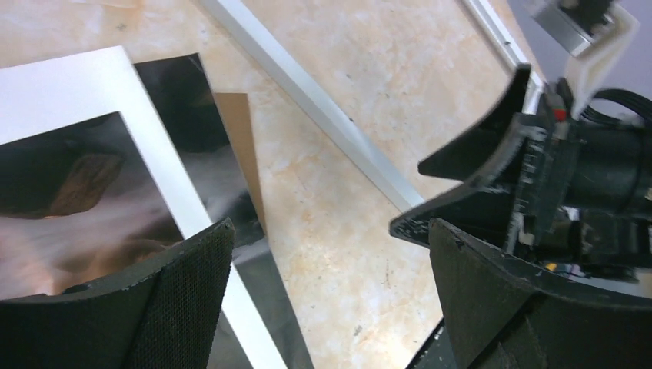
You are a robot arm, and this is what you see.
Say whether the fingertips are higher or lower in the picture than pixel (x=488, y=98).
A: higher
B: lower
B
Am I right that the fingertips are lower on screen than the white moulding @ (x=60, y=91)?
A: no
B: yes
B
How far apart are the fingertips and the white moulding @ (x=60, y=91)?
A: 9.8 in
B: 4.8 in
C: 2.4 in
A
